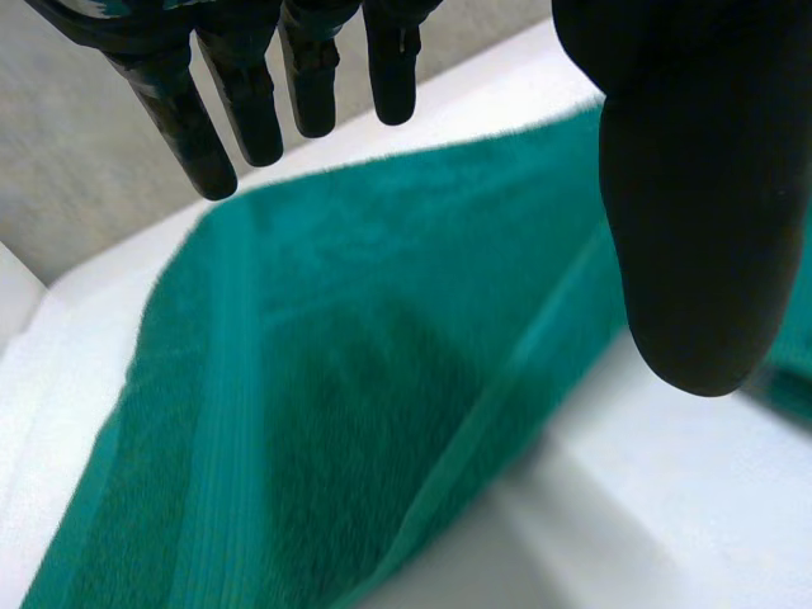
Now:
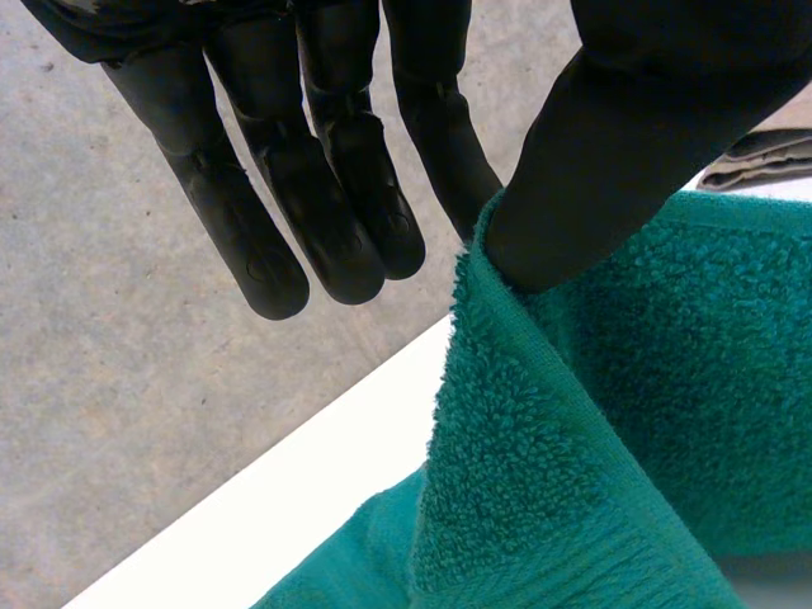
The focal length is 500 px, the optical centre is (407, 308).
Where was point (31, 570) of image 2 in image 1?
[100, 201]
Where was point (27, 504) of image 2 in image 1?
[94, 142]
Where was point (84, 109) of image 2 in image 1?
out of view
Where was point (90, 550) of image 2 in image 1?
[147, 197]
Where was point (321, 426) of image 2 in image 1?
[354, 127]
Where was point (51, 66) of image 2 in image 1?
out of view
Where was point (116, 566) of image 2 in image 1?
[168, 217]
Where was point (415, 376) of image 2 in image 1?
[449, 90]
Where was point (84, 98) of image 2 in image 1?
out of view
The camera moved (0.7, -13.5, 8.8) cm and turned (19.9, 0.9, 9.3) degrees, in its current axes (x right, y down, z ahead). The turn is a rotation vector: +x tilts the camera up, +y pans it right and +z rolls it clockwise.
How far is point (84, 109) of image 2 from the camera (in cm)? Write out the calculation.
Match in image 1: out of view, so can't triangulate
Depth by eye ≈ 53.2 cm
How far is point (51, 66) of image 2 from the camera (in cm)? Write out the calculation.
Match in image 1: out of view, so can't triangulate
Depth by eye ≈ 51.8 cm
